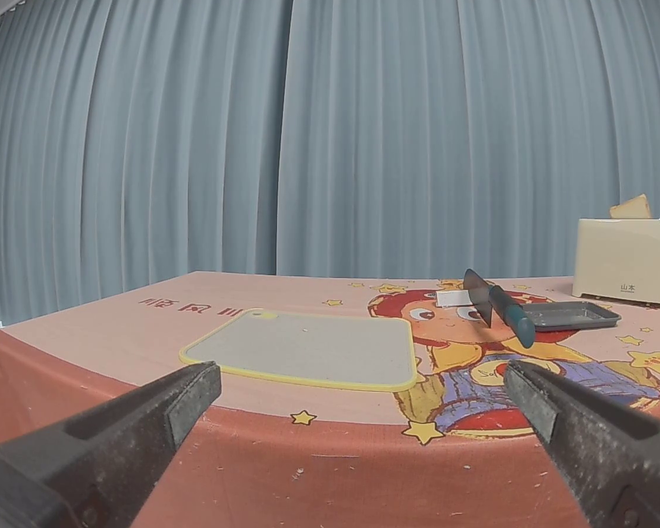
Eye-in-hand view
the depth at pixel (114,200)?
Estimated at 143.2 centimetres.
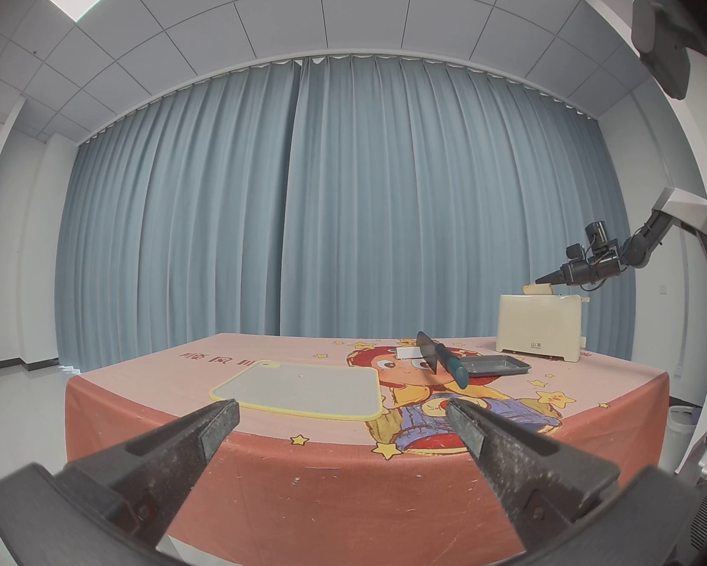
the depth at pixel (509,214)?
Estimated at 131.3 centimetres.
